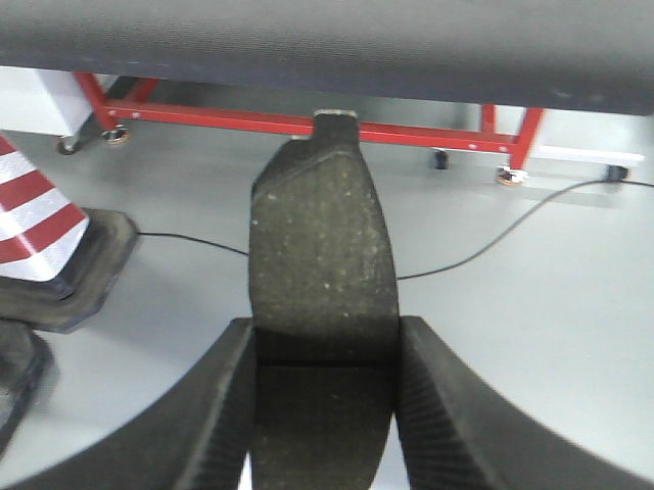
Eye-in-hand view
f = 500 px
I'm wondering how far point (351,172) is from point (230,306). Use m.
About 1.22 m.
How far would I have to move to get from point (232,282) to point (146,135) in a straight line? Use m.
About 0.73 m.
Tell me how far into the scene point (230,306) sits, measured from the camera. Use m.
About 1.30 m.
